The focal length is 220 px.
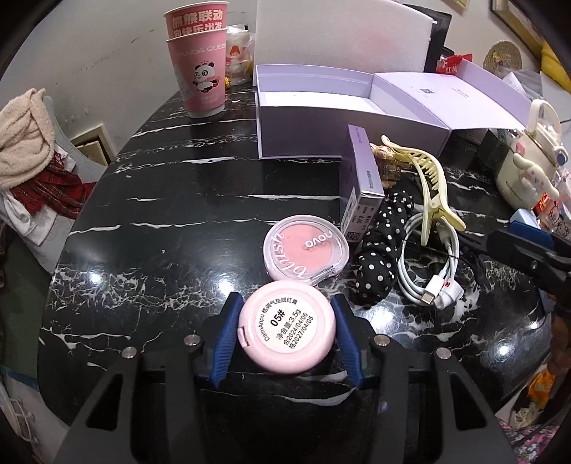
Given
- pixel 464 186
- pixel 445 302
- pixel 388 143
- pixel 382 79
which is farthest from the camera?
pixel 382 79

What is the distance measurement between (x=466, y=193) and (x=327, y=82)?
29.5cm

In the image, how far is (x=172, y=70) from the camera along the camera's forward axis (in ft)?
1.46

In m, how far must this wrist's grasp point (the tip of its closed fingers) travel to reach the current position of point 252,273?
0.03

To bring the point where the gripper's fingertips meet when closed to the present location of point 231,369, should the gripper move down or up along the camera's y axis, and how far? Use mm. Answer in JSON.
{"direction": "down", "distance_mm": 37}

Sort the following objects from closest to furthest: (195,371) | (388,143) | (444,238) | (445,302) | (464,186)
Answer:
(195,371)
(445,302)
(444,238)
(388,143)
(464,186)

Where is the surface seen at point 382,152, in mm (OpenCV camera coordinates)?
(81, -74, 158)

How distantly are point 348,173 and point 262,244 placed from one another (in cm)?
8.0

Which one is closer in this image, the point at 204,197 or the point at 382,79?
the point at 204,197

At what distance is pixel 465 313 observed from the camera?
0.12 m

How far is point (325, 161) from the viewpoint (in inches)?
8.22

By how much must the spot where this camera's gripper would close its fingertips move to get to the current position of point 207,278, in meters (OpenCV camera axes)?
(-0.050, -0.010, 0.005)

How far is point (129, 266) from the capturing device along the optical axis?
0.14 meters

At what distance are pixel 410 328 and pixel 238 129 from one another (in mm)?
272

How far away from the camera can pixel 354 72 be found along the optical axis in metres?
0.30

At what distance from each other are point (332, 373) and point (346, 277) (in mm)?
62

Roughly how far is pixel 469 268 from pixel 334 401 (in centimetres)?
16.0

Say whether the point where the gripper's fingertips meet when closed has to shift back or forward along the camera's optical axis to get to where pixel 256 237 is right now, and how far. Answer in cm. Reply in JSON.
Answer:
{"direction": "forward", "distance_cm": 2.3}

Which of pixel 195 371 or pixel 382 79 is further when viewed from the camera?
pixel 382 79

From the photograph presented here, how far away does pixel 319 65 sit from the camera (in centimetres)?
31.3

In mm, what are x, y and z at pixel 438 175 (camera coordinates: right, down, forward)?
(111, -48, 125)

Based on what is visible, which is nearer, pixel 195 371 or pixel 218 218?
pixel 195 371

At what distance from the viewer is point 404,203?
0.466 feet

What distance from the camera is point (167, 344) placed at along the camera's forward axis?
109mm

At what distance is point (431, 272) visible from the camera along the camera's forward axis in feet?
0.47

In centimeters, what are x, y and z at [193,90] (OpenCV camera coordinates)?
(-12.2, -20.4, 22.4)

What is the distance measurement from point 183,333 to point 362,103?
41.8 centimetres
